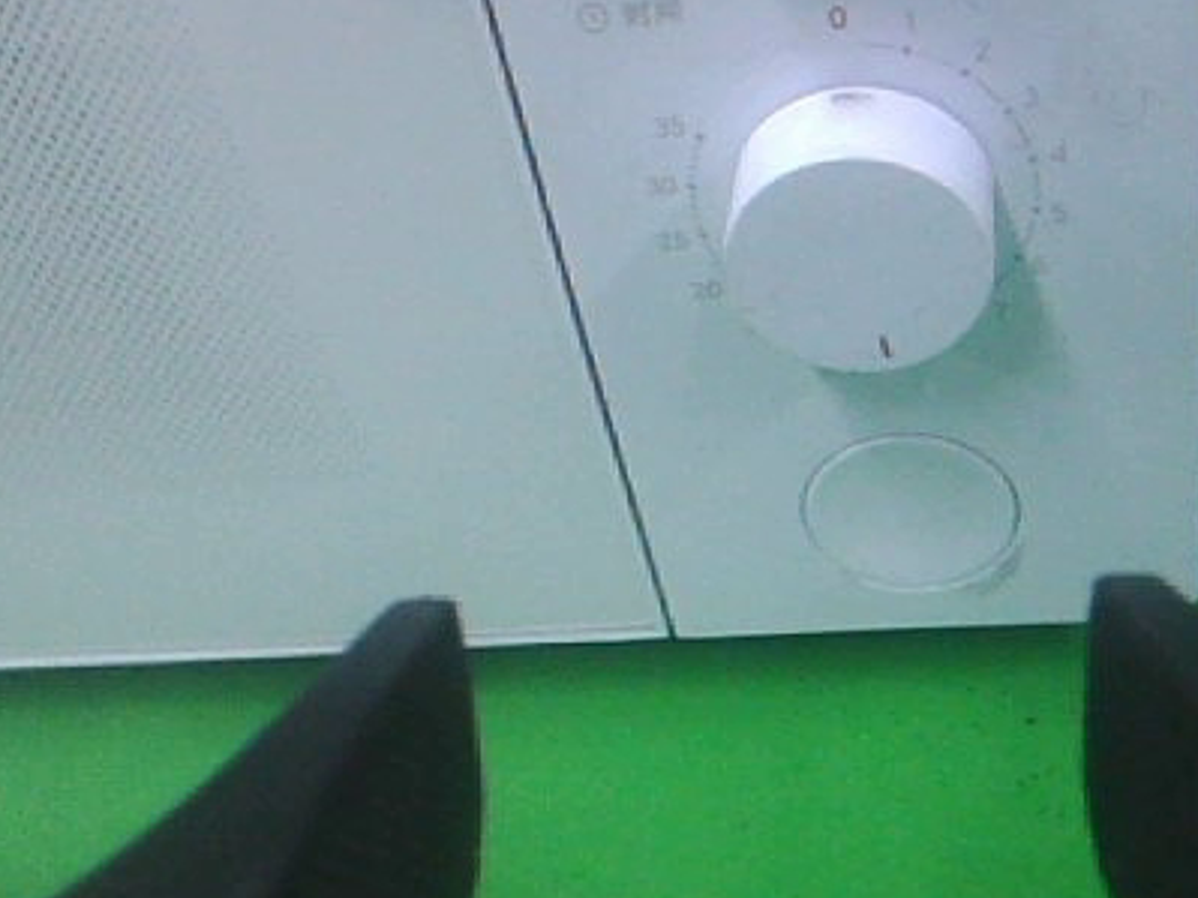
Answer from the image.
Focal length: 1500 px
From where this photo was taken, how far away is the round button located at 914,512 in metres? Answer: ~0.245 metres
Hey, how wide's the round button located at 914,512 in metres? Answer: ~0.035 metres
